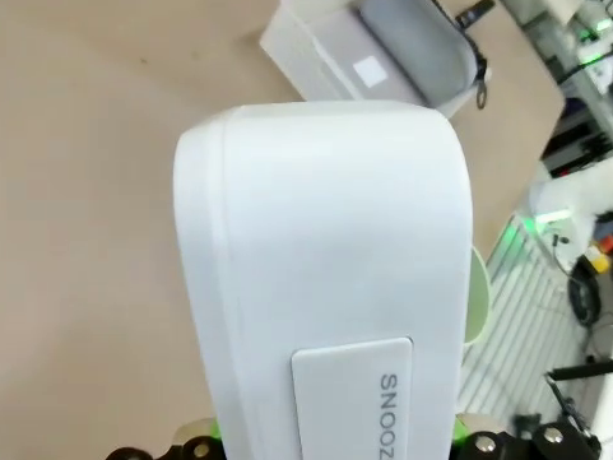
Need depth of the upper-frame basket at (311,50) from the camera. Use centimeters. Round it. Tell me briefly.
Looking through the camera, the upper-frame basket at (311,50) is about 46 centimetres away.
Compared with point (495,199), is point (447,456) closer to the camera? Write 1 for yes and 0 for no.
1
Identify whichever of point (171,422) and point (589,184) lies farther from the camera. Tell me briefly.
Between point (589,184) and point (171,422), the one that lies farther from the camera is point (589,184).
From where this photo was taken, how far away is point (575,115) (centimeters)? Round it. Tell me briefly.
From where the picture was taken, point (575,115) is about 204 centimetres away.
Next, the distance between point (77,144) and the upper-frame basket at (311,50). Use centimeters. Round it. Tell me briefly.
The Euclidean distance from point (77,144) to the upper-frame basket at (311,50) measures 25 centimetres.
